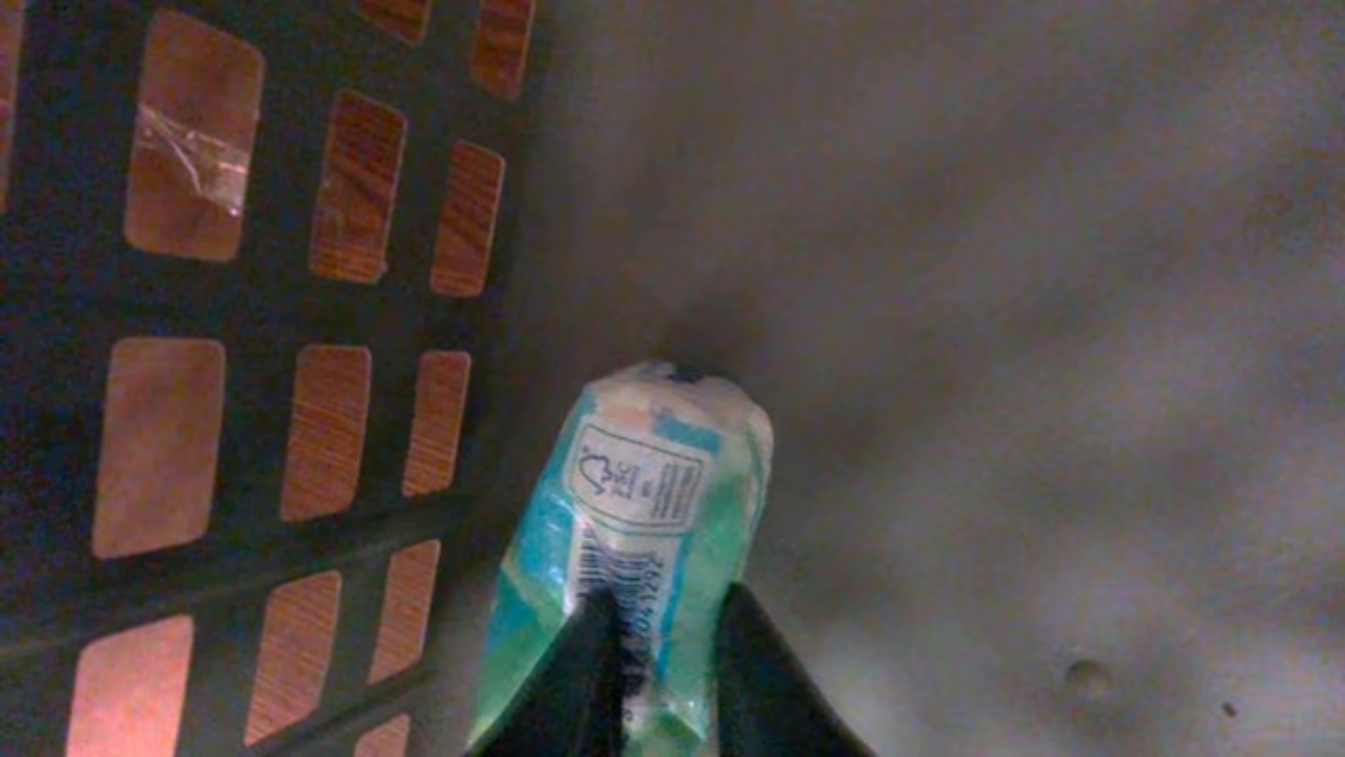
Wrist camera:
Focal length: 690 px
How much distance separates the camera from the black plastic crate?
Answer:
0.073 metres
